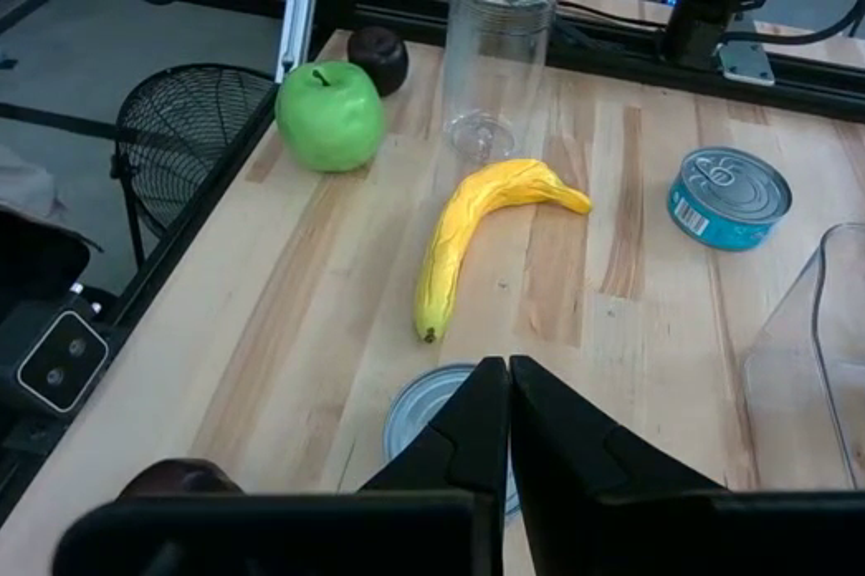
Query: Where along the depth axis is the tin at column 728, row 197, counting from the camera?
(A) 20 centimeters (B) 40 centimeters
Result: (B)
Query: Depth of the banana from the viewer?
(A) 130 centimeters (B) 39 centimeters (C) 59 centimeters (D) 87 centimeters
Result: (B)
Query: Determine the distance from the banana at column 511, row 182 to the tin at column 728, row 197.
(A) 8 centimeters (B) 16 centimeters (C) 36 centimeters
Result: (B)
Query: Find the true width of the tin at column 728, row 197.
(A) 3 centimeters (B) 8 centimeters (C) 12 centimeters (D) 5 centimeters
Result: (B)
